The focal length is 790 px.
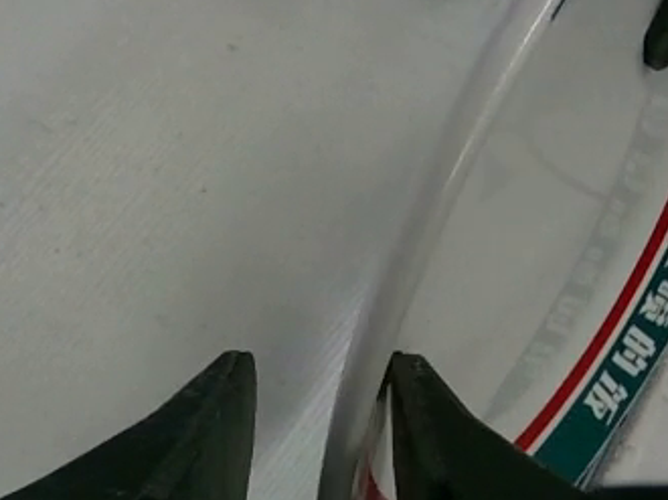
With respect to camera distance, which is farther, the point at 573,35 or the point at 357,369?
the point at 573,35

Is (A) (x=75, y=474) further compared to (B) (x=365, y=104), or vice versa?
(B) (x=365, y=104)

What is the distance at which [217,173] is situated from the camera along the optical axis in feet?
1.29

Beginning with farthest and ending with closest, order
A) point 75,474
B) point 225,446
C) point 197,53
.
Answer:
point 197,53 → point 225,446 → point 75,474

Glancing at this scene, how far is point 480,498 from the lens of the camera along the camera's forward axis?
7.8 centimetres

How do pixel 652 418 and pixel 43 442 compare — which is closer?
pixel 43 442

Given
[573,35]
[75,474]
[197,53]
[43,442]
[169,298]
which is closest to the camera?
[75,474]

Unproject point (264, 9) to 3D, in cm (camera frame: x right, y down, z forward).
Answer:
(-3.6, -12.5, 41.9)

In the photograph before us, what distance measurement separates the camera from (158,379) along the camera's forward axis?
363mm

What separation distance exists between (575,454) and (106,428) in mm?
209

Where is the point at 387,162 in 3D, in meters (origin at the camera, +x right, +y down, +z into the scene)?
(0.029, -0.047, 0.428)

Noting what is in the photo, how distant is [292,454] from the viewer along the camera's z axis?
1.241 ft

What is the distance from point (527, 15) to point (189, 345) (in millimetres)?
287

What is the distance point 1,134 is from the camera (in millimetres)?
359

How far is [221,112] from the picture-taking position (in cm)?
39.9

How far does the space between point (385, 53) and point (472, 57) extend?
0.06 metres

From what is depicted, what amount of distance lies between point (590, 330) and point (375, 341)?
0.412 ft

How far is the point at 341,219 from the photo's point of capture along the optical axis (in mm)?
412

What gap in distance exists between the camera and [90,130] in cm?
37.4

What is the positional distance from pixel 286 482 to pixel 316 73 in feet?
0.69

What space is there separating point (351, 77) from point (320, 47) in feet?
0.07

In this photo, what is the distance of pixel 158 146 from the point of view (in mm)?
384

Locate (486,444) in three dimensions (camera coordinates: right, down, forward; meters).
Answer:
(0.019, 0.024, 0.096)
